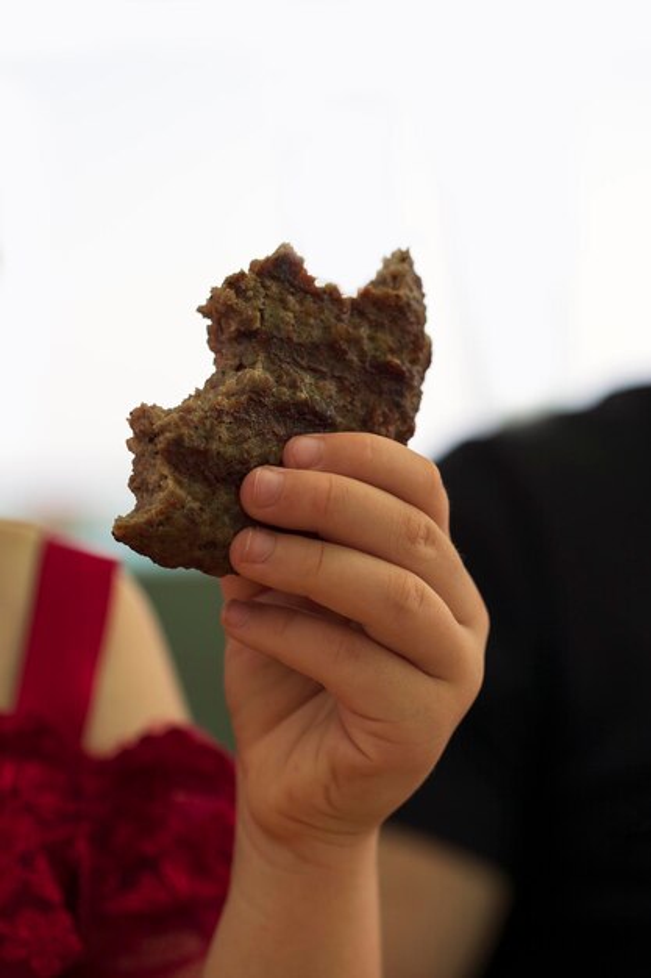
Width-wise, the red strap near (66, 636) comes in at 2 centimeters.
The longest measurement of the bitten meat patty is around 9 centimeters.
Comparing the red strap near (66, 636) with the bitten meat patty, the nearer to the camera is the bitten meat patty.
